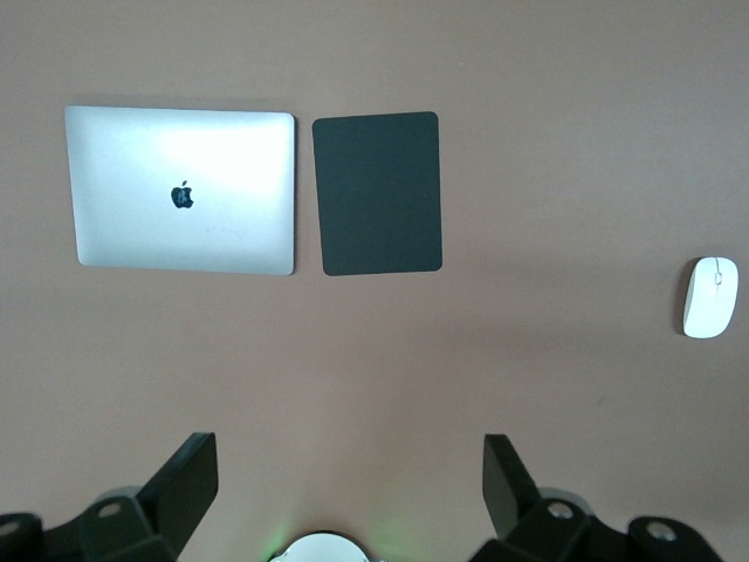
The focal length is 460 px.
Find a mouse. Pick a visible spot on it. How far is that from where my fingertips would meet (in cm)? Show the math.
Where the fingertips would meet: pixel (349, 457), depth ≈ 16.4 cm
Mouse: pixel (712, 299), depth ≈ 59.9 cm
Forward = object depth - fingertip depth = 59.9 - 16.4 = 43.5 cm
Right of the fingertips ≈ 45.5 cm
Down from the fingertips ≈ -4.5 cm
Distance = sqrt(forward^2 + right^2 + down^2) = sqrt(43.5^2 + 45.5^2 + (-4.5)^2) = 63.1 cm
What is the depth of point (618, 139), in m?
0.585
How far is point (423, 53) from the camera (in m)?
0.569
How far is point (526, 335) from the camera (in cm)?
64.3
